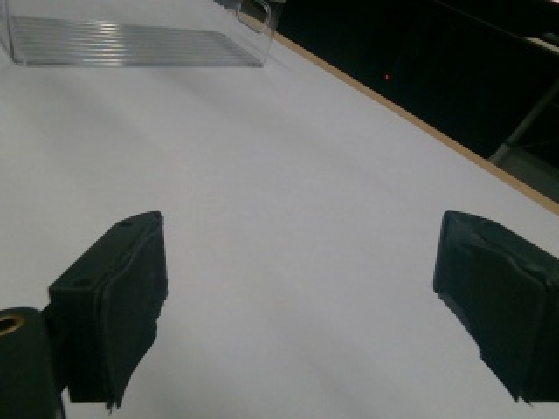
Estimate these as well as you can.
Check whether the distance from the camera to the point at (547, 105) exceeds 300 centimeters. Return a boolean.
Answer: false
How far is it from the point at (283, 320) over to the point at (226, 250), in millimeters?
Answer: 48 millimeters
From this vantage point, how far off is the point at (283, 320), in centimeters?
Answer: 17.9 centimeters
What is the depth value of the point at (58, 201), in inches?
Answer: 7.4 inches
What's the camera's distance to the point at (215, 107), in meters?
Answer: 0.319 meters
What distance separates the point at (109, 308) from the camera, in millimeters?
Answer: 64 millimeters
